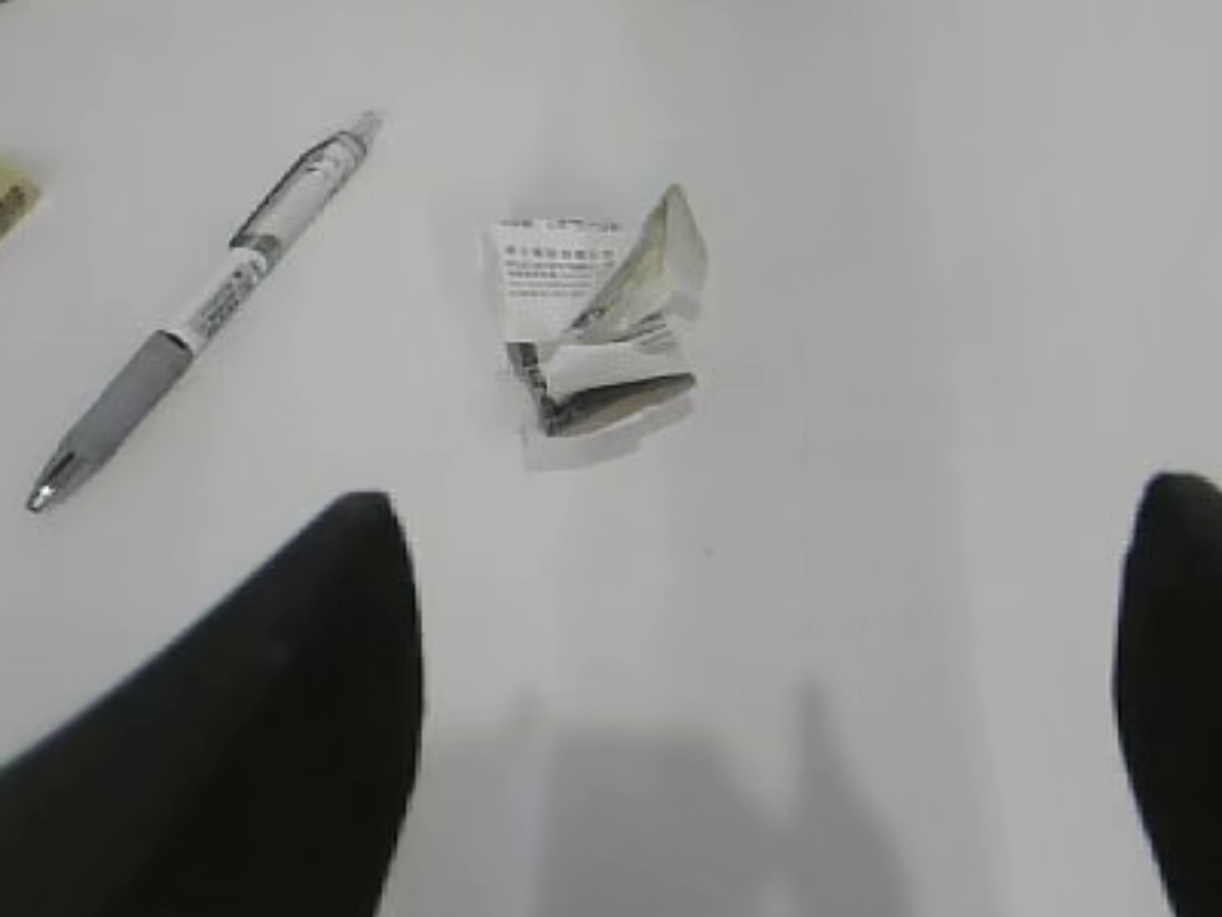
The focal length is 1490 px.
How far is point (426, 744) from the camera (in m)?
0.34
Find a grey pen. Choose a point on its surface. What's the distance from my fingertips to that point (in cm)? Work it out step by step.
Where the fingertips would meet: at (780, 596), depth ≈ 12.1 cm
Grey pen: at (303, 194), depth ≈ 43.1 cm
Forward = object depth - fingertip depth = 43.1 - 12.1 = 31.0 cm
Right of the fingertips ≈ -14.0 cm
Down from the fingertips ≈ -5.1 cm
Total distance = √(forward² + right² + down²) = √(31.0² + (-14.0)² + (-5.1)²) = 34.4 cm
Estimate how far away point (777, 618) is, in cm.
36.4
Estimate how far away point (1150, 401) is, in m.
0.41
